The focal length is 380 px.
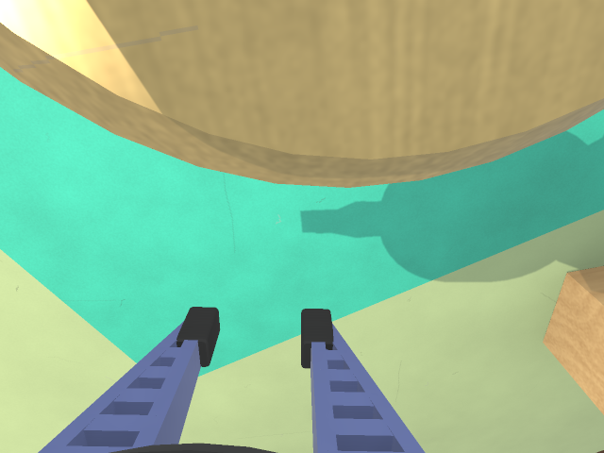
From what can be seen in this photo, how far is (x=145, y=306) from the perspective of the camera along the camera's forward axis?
0.186m

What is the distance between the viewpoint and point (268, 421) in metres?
0.256

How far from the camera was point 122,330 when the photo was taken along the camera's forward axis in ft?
0.632

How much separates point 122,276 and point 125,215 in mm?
34

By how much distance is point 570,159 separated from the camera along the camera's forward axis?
0.566ft

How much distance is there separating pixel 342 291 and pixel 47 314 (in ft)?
0.483

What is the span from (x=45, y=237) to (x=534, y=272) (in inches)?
9.61

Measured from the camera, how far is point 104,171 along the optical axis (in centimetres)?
14.6

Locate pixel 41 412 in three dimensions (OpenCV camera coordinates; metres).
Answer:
(-0.156, 0.111, 0.220)

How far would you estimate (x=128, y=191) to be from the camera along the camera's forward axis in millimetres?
152

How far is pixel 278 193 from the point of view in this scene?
0.162 m

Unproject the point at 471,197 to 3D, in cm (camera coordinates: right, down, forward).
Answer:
(7.8, -1.3, 17.7)

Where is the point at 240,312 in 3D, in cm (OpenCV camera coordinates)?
(-3.3, 4.5, 19.7)

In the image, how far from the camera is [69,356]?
0.651 feet

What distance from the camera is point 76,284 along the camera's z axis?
0.569 feet
